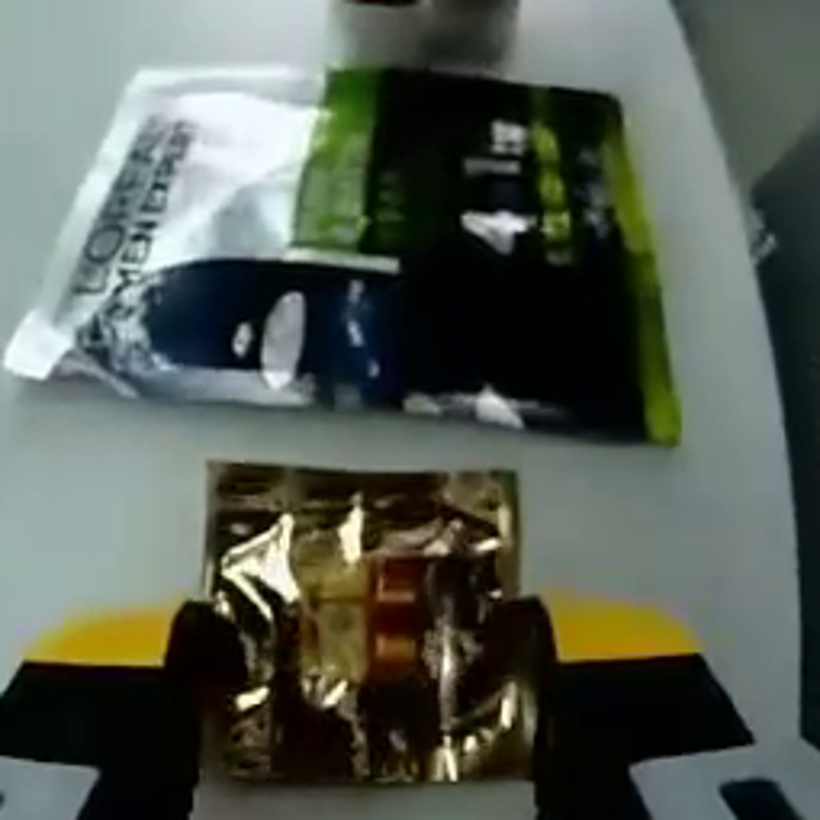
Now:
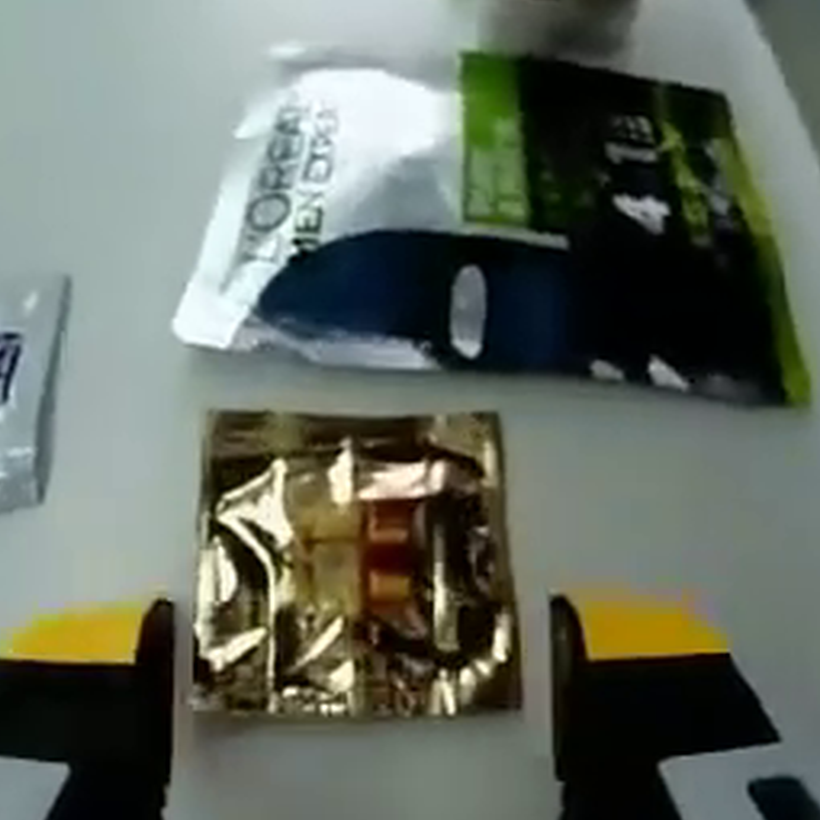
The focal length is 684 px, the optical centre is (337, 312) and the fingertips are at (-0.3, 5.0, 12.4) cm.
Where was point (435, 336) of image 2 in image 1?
[251, 366]
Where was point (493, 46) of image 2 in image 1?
[358, 61]
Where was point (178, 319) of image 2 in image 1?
[10, 351]
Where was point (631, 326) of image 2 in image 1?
[464, 353]
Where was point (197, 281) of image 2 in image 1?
[33, 313]
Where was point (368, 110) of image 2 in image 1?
[219, 135]
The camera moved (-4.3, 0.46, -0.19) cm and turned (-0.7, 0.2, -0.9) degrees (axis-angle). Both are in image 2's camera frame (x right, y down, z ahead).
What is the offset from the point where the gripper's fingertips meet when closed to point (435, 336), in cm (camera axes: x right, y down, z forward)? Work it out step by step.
Same point in image 1: (251, 366)
Lens distortion: small
Without the rotation = (251, 366) rotated by (0.7, -0.2, 0.9) degrees = (248, 356)
Disparity in x = 248 - 435 = -187 px
Pixels from centre = 248 - 337 = -89 px
Depth = (focal length · move right - pixels from centre · move ahead) / disparity = (684 · (-4.3) - (-89) · (-0.19)) / (-187) = (-2941.2 - 16.91) / (-187) = -2958.11 / (-187) = 15.8 cm
Right of the camera = (x - centre x) · depth / focal length = (435 - 337) · 15.8 / 684 = 2.3 cm
Down from the camera = (y - centre y) · depth / focal length = (336 - 312) · 15.8 / 684 = 0.6 cm
From the fingertips = (right, down, depth) - fingertips = (2.3, 0.6, 15.8) - (-0.3, 5.0, 12.4) = (2.6, -4.4, 3.4) cm
If I closed now, would that point be between the fingertips? no
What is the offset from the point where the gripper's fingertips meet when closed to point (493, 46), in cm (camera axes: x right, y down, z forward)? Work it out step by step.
Same point in image 1: (358, 61)
Lens distortion: too large to triangulate
Estimated depth ≈ 20.4 cm
Right of the camera ≈ 5.0 cm
Down from the camera ≈ -8.5 cm
From the fingertips = (right, down, depth) - fingertips = (5.0, -8.5, 20.4) - (-0.3, 5.0, 12.4) = (5.3, -13.5, 8.0) cm
If I closed now, would that point be between the fingertips? no
